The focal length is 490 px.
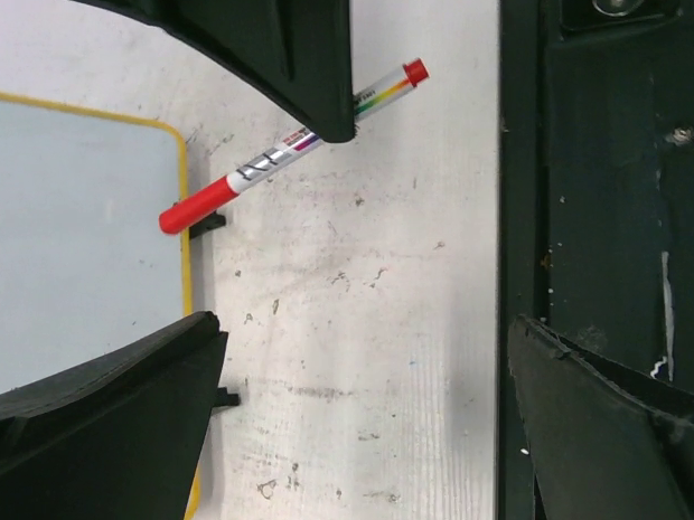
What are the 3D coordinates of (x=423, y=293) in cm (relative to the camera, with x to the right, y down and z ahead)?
(5.0, 2.2, 31.1)

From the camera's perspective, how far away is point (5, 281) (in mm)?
308

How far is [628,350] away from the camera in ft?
0.832

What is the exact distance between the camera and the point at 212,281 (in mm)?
383

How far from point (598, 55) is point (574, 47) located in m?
0.017

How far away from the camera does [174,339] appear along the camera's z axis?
0.118 meters

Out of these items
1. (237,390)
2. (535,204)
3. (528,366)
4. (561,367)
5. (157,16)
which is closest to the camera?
(561,367)

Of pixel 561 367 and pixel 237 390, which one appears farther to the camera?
pixel 237 390

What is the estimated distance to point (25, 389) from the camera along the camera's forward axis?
9.1 cm

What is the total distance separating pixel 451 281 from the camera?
305 millimetres

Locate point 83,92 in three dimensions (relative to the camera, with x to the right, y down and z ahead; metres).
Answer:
(-0.272, -0.174, 0.521)

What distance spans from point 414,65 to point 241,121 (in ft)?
0.828

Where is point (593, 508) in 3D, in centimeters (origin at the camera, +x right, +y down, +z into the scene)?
(4.6, 4.6, 8.5)

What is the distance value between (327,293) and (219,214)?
11.7 cm

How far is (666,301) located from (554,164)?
0.105 meters

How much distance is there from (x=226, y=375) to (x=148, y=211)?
5.26 inches

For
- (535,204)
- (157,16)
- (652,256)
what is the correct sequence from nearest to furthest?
1. (157,16)
2. (652,256)
3. (535,204)

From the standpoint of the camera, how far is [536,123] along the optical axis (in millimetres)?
312

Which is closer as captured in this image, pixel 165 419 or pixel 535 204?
pixel 165 419

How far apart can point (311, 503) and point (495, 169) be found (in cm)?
24.5

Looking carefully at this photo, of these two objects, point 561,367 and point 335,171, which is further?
point 335,171

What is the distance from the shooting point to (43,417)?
0.244 feet

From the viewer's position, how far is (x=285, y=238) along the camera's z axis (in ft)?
1.200
